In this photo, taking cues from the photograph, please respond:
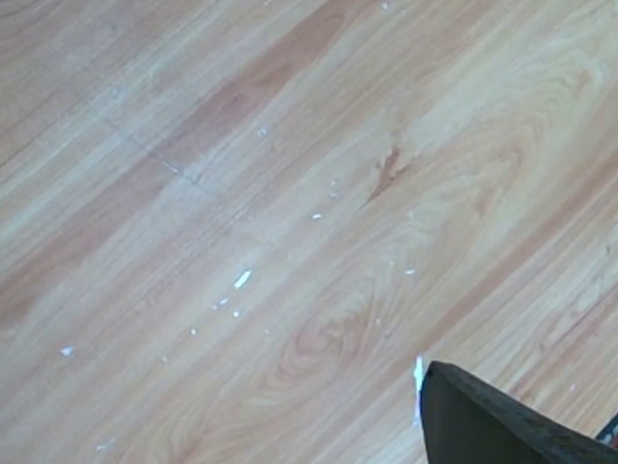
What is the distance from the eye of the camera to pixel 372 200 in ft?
1.016

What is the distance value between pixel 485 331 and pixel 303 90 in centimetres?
14.7

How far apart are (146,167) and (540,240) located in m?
0.195

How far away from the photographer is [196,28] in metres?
0.258

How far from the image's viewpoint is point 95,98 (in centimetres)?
24.3

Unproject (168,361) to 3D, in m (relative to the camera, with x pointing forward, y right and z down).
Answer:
(0.273, -0.052, 0.048)

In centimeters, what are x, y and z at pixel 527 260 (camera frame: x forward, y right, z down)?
(36.3, 9.9, 1.4)

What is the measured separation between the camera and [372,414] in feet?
1.081

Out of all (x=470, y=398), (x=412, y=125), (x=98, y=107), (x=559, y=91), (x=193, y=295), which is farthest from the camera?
(x=559, y=91)

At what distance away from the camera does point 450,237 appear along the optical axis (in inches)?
13.20

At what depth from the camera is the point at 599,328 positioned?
1.308 feet

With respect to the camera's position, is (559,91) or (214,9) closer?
(214,9)

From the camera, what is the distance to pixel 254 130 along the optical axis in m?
0.276

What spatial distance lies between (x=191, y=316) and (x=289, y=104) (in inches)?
3.36

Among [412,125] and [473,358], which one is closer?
[412,125]

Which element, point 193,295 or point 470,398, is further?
point 193,295

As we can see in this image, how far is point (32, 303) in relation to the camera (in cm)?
24.2

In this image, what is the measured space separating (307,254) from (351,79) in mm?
68

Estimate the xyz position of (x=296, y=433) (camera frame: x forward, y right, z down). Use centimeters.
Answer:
(31.0, -0.6, 8.3)

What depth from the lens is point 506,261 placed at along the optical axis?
356mm

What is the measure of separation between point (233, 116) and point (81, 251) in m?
0.072

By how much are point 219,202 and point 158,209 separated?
0.024 meters

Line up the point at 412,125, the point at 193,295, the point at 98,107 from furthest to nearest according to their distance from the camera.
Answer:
the point at 412,125, the point at 193,295, the point at 98,107
